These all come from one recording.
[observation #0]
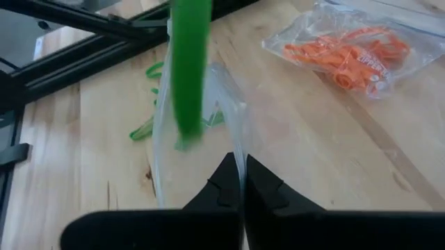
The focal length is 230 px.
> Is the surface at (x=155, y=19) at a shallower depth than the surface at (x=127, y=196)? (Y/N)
N
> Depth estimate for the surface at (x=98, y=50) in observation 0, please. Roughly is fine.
roughly 370 mm
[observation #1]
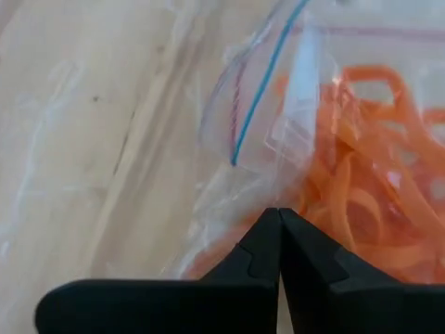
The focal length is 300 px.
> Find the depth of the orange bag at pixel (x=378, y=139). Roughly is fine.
roughly 119 mm
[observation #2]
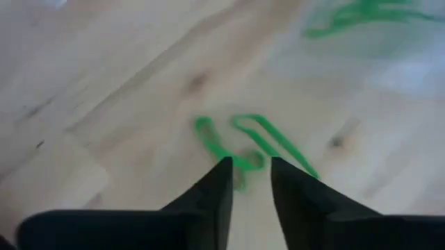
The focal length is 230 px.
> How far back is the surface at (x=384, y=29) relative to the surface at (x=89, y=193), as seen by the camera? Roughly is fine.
roughly 33 mm
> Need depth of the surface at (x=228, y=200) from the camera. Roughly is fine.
roughly 84 mm
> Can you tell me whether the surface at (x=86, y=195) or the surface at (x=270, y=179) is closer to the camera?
the surface at (x=270, y=179)
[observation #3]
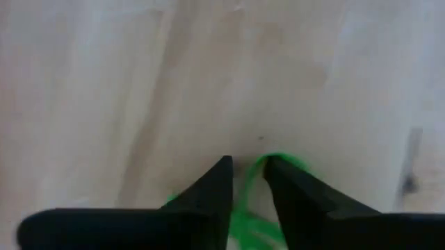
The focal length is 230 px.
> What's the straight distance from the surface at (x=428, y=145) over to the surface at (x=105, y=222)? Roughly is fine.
roughly 131 mm
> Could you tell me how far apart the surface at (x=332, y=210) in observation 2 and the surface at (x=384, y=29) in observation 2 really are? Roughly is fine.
roughly 189 mm
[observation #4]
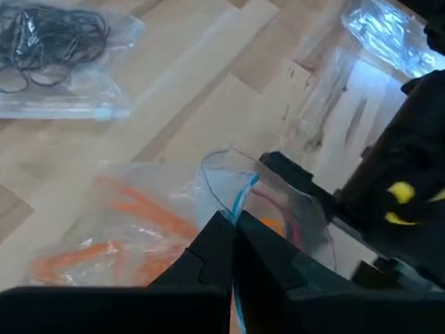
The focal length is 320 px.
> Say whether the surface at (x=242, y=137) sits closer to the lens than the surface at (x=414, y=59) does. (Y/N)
Y
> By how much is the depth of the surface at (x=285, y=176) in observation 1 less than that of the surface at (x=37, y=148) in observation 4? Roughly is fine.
131 mm
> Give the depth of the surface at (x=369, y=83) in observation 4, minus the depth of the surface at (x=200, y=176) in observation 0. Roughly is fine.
210 mm
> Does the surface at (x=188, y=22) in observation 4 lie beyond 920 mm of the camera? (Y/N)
N
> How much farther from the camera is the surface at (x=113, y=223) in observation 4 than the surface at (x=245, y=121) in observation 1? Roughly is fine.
115 mm
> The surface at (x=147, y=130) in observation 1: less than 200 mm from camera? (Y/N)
Y
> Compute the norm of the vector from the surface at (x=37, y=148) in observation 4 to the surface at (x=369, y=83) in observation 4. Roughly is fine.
roughly 409 mm
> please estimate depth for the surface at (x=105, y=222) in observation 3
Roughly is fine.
roughly 34 mm
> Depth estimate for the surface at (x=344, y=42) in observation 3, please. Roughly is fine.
roughly 106 mm
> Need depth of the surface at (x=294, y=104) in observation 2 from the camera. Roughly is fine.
roughly 169 mm
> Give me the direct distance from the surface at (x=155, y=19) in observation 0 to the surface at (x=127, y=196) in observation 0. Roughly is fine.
roughly 282 mm
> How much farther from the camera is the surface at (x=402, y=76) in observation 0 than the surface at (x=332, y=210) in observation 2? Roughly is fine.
184 mm
